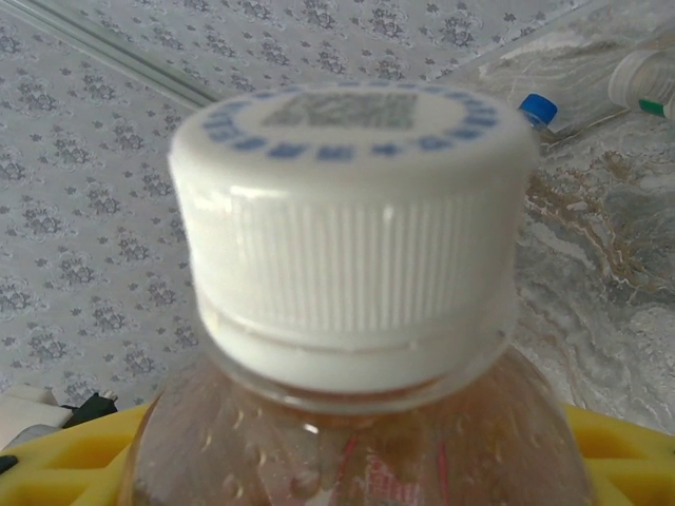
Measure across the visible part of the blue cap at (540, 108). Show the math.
True size ≈ 2.9 cm
Edges: (525, 99), (554, 116)
Apparent size = √((554 - 525)² + (116 - 99)²) = 34 px
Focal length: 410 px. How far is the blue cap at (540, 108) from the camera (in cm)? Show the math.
Depth = focal length × true size / apparent size = 410 × 2.9 / 34 = 35.0 cm
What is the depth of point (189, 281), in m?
0.720
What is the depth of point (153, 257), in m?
0.688
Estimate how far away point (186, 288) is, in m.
0.716
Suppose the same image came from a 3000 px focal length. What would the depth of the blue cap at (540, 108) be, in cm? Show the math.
Depth = focal length × true size / apparent size = 3000 × 2.9 / 34 = 255.9 cm
